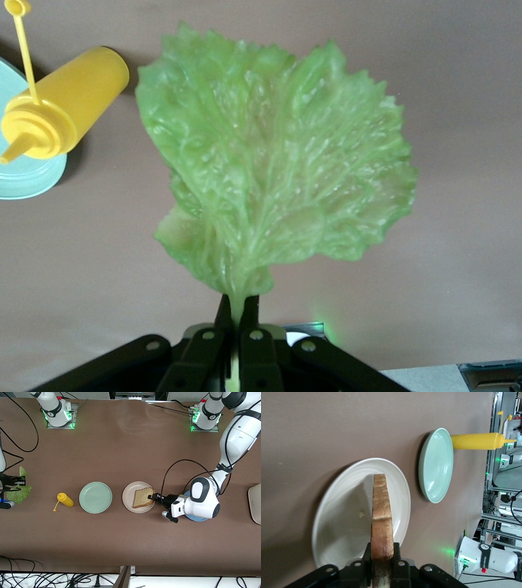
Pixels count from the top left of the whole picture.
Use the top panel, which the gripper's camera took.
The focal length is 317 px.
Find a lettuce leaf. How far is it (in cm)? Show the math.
Pixel: (273, 184)
Opposite edges: (171, 177), (409, 146)
Apparent span = √((409 − 171)² + (177 − 146)²) = 240 px
Real span ≈ 10.0 cm
Distance = focal length × real span ÷ apparent span = 317 × 10.0 ÷ 240 = 13.2 cm
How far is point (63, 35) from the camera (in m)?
0.314
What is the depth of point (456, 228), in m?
0.503
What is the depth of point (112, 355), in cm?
10.5
